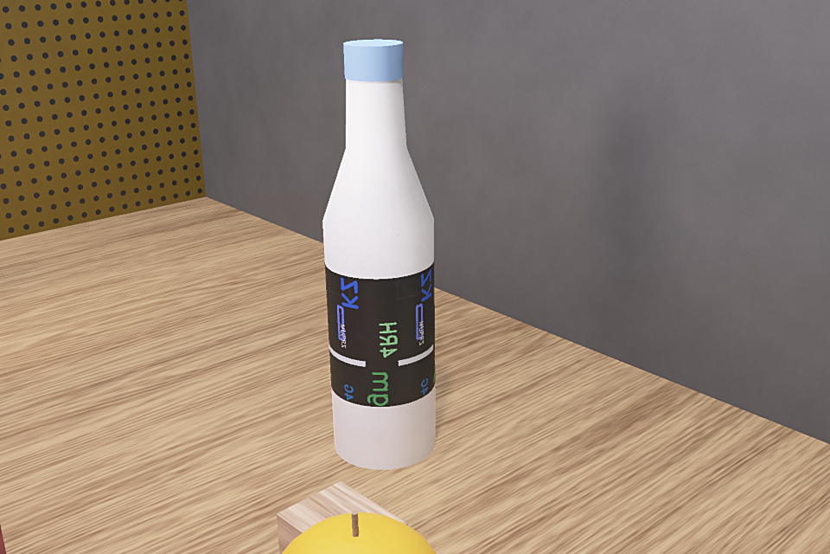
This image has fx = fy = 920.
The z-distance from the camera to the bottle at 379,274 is 0.475 metres.
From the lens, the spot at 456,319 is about 0.713 metres away.
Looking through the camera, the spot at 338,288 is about 0.487 metres away.
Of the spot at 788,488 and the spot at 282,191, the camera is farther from the spot at 282,191.
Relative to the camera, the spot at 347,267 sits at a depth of 0.478 metres.
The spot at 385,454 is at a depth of 0.513 metres.
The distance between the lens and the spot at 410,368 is 0.499 metres.
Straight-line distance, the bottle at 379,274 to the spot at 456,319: 0.246 metres.
